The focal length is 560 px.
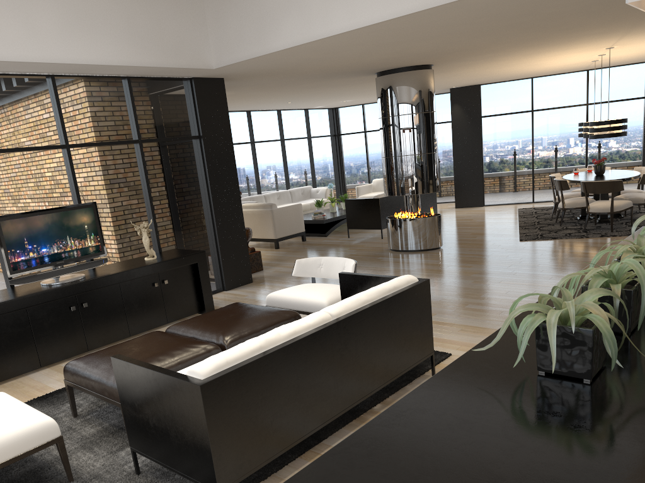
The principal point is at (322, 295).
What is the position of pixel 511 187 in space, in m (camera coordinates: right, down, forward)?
(4.38, -2.49, 12.90)

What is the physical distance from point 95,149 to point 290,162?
8.14m

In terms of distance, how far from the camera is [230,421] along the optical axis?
2679mm

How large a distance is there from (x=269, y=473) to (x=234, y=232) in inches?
193

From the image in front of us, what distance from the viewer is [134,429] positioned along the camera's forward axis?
3088 millimetres

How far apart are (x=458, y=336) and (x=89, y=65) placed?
14.3 feet

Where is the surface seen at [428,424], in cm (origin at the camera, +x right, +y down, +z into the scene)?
(25, 31, 132)

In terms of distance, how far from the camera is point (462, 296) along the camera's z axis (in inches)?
240

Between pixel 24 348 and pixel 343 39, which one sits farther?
pixel 343 39

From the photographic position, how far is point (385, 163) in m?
8.66

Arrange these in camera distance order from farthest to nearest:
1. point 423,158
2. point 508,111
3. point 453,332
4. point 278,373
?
point 508,111 → point 423,158 → point 453,332 → point 278,373

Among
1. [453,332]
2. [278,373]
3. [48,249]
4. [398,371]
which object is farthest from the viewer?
[48,249]

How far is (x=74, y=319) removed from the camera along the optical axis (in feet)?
17.7

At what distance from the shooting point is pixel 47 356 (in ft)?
17.1

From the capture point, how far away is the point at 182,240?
7.05 metres

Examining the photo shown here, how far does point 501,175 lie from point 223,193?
7906mm

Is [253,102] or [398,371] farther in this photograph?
[253,102]

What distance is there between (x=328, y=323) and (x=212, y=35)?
4526 millimetres

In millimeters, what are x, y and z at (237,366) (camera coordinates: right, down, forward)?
(-411, 351, 2696)

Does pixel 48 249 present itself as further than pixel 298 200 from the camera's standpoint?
No

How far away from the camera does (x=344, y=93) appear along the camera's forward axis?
36.4 feet

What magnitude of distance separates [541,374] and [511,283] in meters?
5.12

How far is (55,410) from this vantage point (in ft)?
13.9
